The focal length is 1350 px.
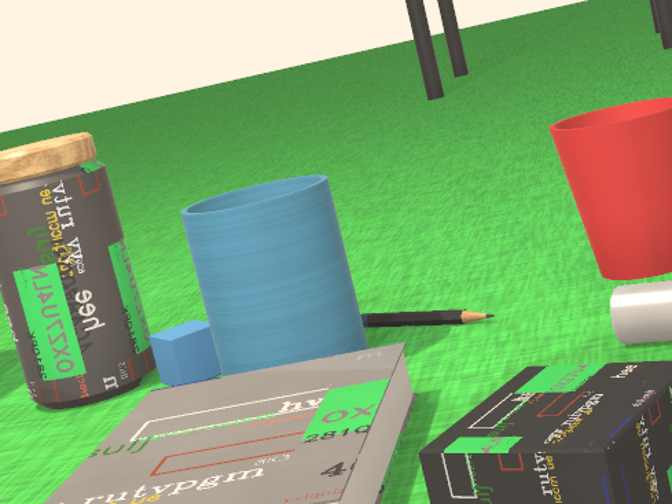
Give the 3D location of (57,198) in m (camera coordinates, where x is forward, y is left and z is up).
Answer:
(0.727, 0.148, 0.029)

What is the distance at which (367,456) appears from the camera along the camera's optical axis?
0.50 metres

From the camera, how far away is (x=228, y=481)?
487 millimetres

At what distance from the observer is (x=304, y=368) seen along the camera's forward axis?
2.017 feet

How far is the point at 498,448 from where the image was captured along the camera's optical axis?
356 mm

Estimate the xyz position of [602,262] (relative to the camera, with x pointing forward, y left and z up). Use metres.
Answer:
(0.745, -0.147, -0.006)

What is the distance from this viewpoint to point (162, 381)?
2.477 feet

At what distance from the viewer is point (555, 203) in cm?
100.9

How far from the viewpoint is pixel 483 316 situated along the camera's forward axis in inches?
28.15

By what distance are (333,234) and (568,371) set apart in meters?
0.30

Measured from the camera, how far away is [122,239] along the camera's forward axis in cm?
76.3

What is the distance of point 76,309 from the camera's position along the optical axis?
0.74 m

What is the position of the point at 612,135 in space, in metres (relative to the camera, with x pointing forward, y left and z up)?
(0.706, -0.145, 0.061)
